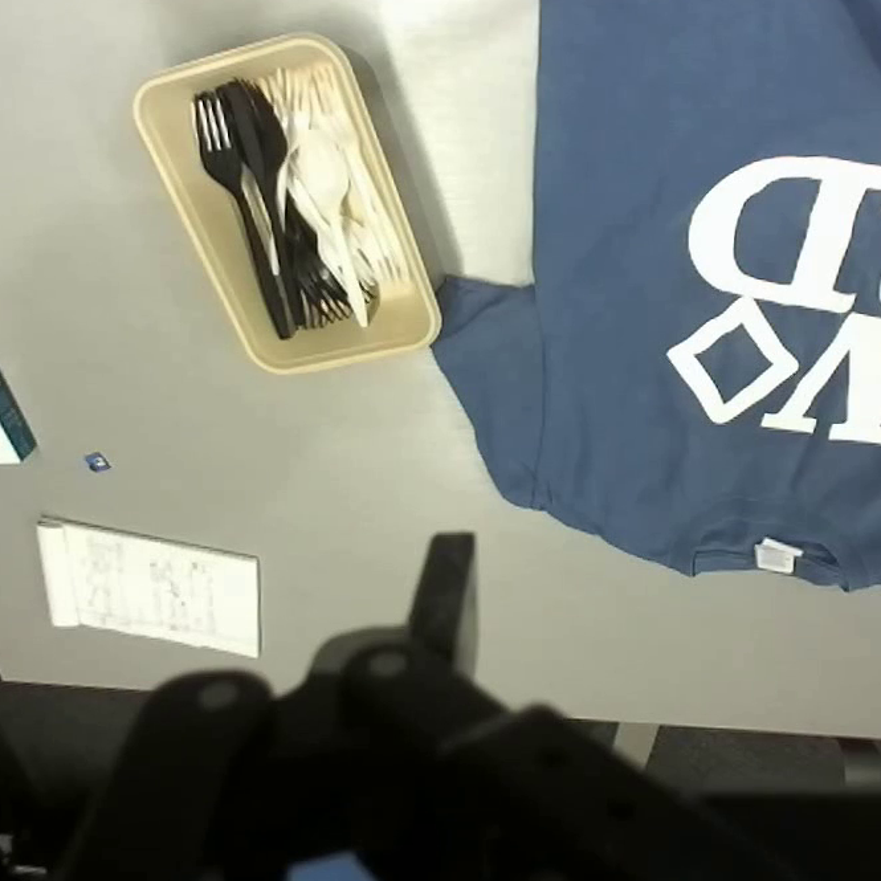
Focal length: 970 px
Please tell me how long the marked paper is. approximately 8.5 inches
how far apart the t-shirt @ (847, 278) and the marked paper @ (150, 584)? approximately 27.6 inches
